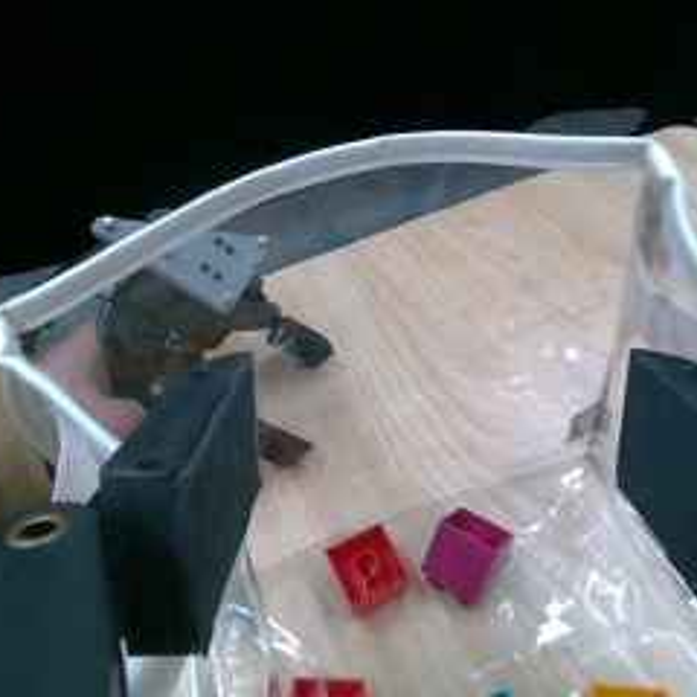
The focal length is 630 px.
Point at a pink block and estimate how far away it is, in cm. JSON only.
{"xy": [469, 541], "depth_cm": 29.8}
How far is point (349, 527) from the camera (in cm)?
34.5
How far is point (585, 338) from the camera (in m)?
0.419
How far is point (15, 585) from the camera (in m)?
0.057
